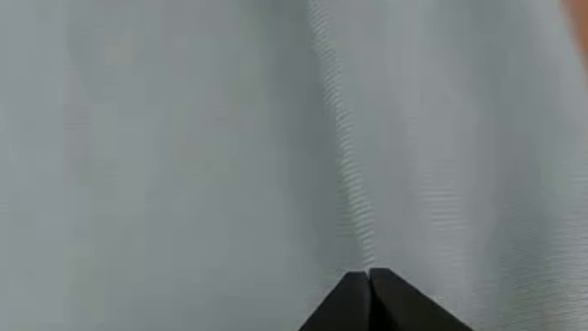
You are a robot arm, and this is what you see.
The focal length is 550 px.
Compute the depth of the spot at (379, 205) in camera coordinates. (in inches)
5.2 inches
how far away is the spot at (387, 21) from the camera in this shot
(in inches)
5.9 inches
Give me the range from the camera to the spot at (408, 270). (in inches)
5.0 inches
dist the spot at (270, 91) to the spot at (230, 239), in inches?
1.6 inches
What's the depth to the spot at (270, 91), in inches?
5.9 inches
